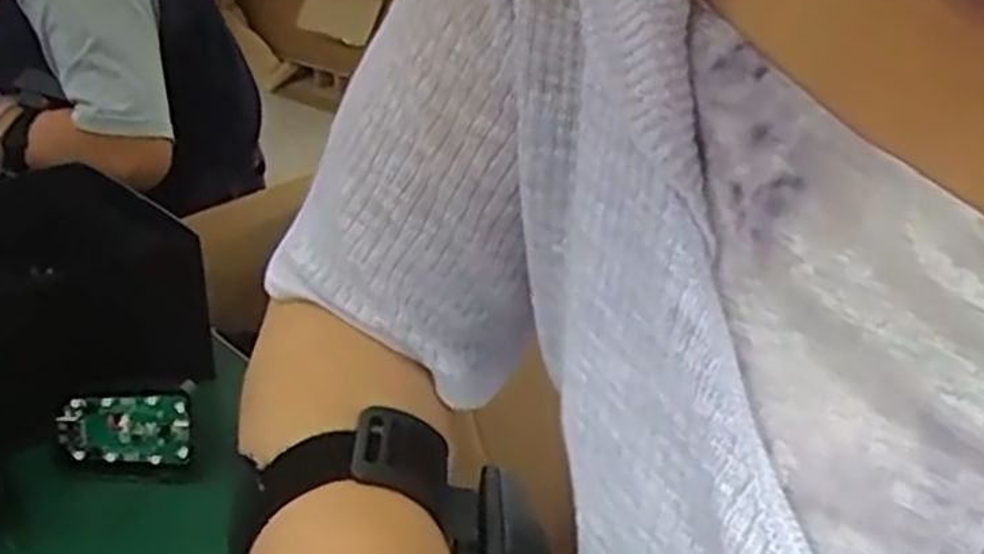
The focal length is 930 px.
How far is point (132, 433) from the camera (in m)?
0.437
